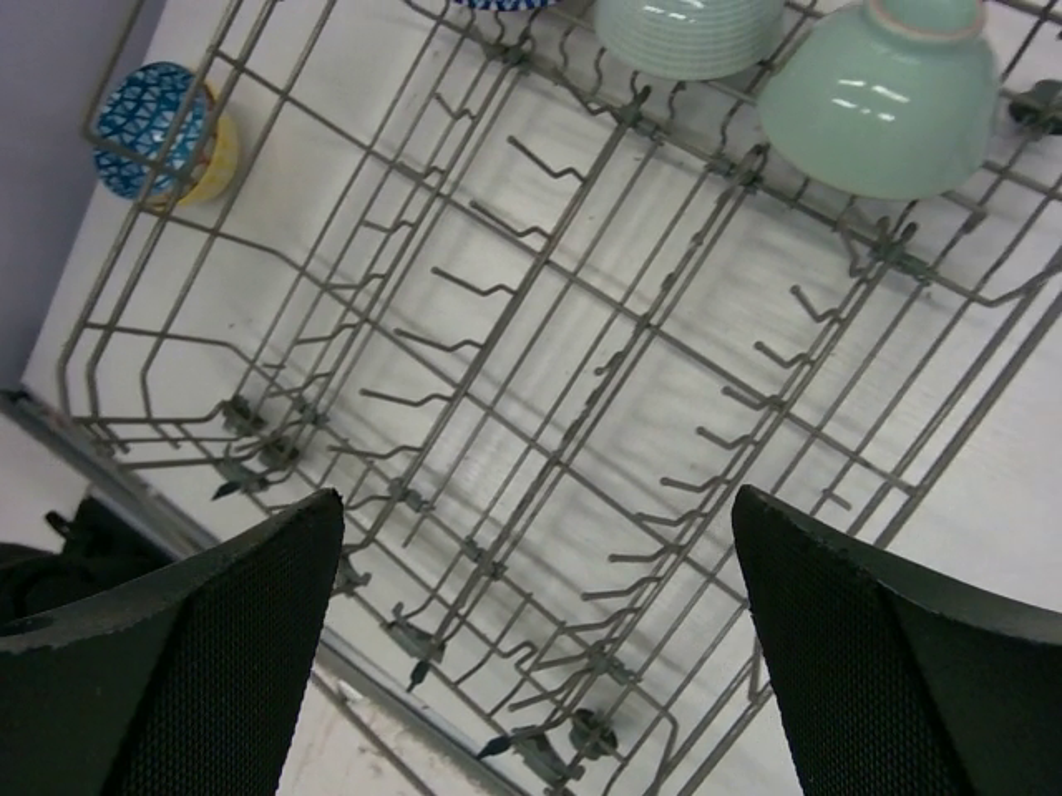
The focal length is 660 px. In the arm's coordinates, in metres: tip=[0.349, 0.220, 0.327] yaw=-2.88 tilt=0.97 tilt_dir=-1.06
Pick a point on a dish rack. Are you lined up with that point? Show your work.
Dish rack: at (510, 289)
Spot straight below the gripper: (698, 456)
Offset right in the image ≈ -0.123 m
Offset up in the image ≈ 0.116 m
Image right, in the arm's axes = (cos(yaw), sin(yaw)) = (cos(-2.88), sin(-2.88)) = (-0.966, -0.259)
Image up, in the arm's axes = (-sin(yaw), cos(yaw)) = (0.259, -0.966)
Move = offset right × image right + offset up × image up = -0.123 × (-0.966, -0.259) + 0.116 × (0.259, -0.966) = (0.149, -0.080) m
Target = tip + move = (0.349, 0.220) + (0.149, -0.080) = (0.498, 0.140) m
Distance to move = √(0.149² + (-0.080)²) = 0.169 m
Lined up (within 0.02 m)? 0.169 ≥ 0.02, so no
